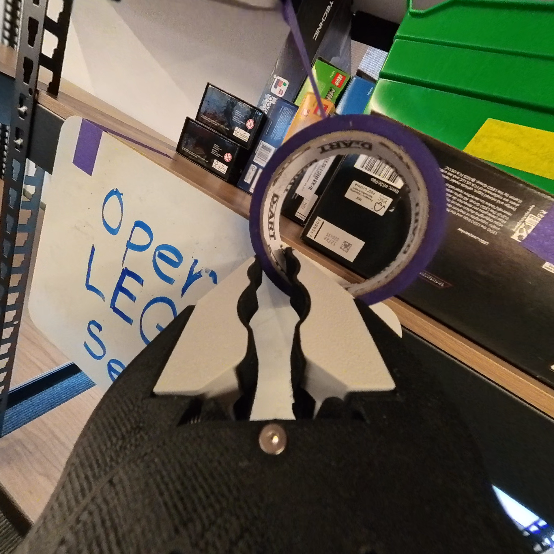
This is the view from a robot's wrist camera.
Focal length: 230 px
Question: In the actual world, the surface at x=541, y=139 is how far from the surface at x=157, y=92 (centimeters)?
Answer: 109

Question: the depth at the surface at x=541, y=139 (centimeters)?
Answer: 15

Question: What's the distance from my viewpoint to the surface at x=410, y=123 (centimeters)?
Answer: 19

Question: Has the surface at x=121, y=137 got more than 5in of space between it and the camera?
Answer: yes

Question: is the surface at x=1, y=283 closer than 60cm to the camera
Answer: yes

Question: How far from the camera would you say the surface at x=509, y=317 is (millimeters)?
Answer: 141

